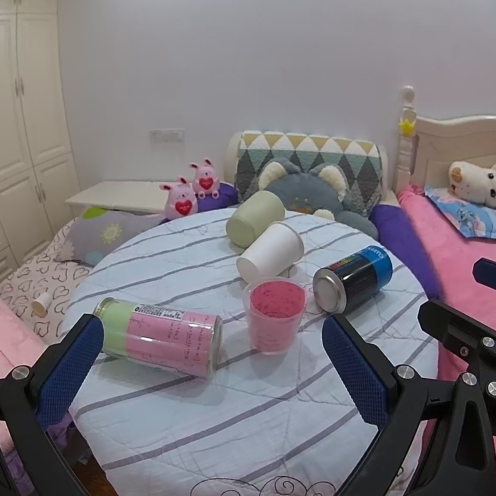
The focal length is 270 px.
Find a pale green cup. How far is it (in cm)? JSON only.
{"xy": [254, 218], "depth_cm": 45.1}
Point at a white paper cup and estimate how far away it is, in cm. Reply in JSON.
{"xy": [271, 256], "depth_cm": 36.2}
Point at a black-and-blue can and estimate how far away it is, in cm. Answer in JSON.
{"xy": [352, 278], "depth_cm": 28.8}
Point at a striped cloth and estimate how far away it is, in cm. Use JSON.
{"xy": [200, 421], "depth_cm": 20.6}
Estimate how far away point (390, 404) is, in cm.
5.4
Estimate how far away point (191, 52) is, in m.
1.166
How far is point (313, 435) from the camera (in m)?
0.178
